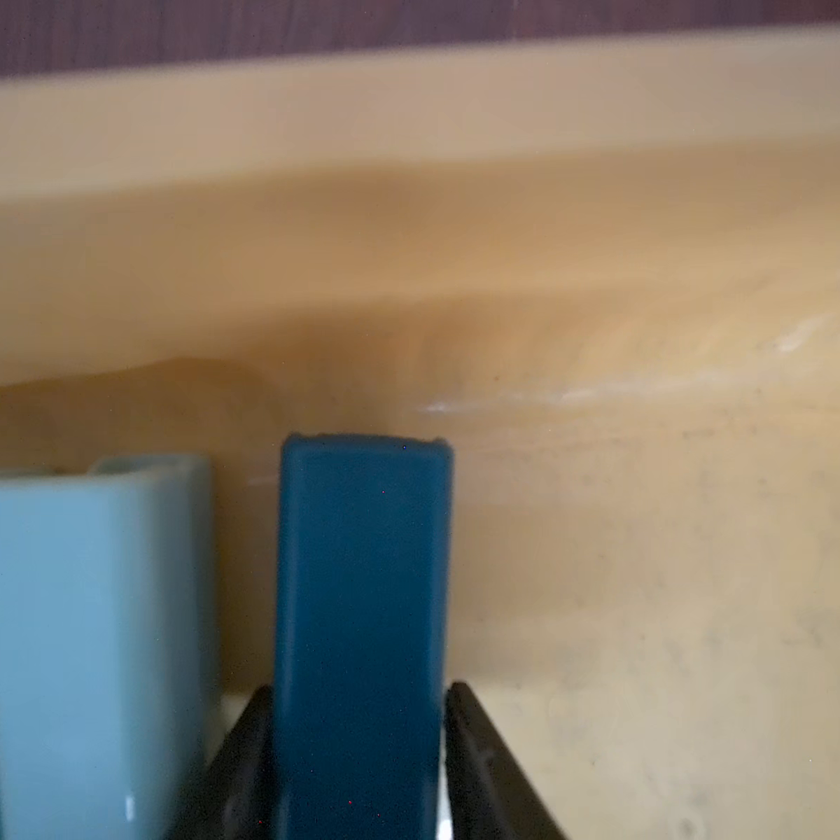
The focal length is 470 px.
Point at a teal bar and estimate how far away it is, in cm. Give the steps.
Position in the image: (362, 568)
Opposite edges: (275, 637), (445, 637)
Span in pixels = 445 - 275 = 170 px
Actual span ≈ 2.9 cm
Distance = focal length × actual span / span in pixels = 470 × 2.9 / 170 = 8.0 cm
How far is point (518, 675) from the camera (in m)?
0.11
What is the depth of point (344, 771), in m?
0.08
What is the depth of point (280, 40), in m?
0.10
